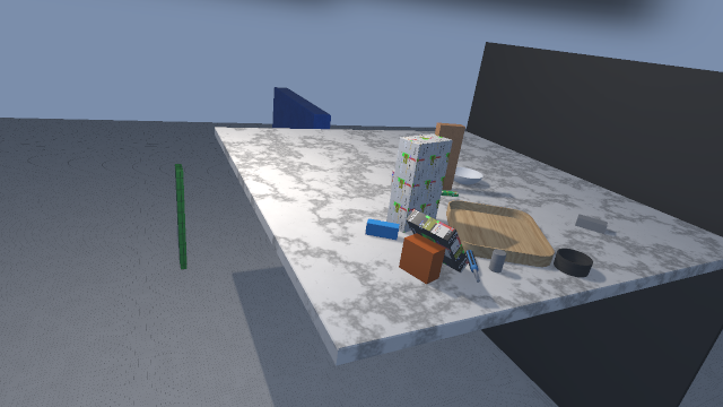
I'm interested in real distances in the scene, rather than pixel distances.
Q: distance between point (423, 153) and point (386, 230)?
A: 171 millimetres.
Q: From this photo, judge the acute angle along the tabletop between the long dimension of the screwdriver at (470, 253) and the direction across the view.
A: 85°.
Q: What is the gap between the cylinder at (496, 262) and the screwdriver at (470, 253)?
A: 25 millimetres.
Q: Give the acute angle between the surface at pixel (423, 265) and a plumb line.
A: 0°.
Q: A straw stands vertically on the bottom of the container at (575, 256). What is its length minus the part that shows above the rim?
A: 24 millimetres.
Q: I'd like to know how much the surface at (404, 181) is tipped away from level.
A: 90°.
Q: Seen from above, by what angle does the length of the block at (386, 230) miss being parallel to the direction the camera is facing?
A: 84°.
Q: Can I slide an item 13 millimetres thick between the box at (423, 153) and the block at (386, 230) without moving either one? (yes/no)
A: Yes.
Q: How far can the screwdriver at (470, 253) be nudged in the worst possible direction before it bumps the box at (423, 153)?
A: 130 millimetres.
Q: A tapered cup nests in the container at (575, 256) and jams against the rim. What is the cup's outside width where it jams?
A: 62 millimetres.
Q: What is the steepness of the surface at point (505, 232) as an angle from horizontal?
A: 0°.
